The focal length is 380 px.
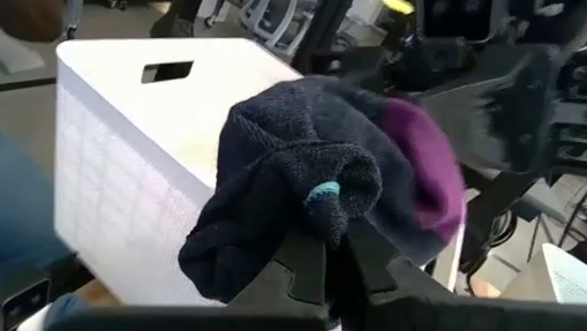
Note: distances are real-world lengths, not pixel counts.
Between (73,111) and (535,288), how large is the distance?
19.05 inches

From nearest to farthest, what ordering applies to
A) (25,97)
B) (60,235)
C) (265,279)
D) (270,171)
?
(265,279) → (270,171) → (60,235) → (25,97)

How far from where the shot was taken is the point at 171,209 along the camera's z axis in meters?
0.279

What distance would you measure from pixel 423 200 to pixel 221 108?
48.3 centimetres

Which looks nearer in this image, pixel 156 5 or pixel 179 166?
pixel 179 166

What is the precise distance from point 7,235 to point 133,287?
19.90 inches

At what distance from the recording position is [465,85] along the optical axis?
0.176m

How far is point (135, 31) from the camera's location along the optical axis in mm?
3178

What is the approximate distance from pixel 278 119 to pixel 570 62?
0.161 meters

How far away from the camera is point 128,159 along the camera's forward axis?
0.283 m

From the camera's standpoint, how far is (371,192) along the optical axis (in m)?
0.104

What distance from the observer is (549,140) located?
19.5 cm

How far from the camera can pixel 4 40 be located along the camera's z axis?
82.6cm

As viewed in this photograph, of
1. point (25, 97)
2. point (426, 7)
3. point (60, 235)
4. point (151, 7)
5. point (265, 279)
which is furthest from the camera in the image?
point (151, 7)

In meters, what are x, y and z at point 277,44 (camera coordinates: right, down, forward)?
(-0.134, -0.972, 2.994)

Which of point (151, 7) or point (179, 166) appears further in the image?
point (151, 7)

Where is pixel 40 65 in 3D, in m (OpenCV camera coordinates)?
(-0.582, -0.231, 0.829)

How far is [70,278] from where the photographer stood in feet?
1.243

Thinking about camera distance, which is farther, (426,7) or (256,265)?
(426,7)

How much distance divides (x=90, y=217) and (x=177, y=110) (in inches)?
7.49

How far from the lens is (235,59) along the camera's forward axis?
0.531 meters

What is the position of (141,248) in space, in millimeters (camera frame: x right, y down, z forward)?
(-132, 72, 318)

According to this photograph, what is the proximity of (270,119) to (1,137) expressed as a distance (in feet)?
2.826
